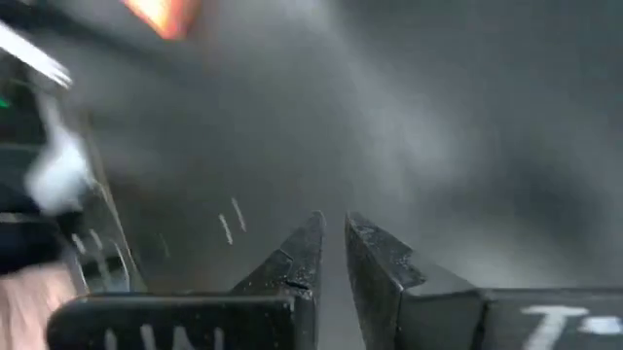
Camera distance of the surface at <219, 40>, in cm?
Around 30.3 centimeters
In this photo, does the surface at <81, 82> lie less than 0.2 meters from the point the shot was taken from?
No
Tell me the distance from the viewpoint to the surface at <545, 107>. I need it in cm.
Around 16.5 centimeters
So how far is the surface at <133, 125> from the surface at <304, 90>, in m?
Around 0.248 meters
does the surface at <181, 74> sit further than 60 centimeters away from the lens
No
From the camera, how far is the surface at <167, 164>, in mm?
Around 340 millimeters
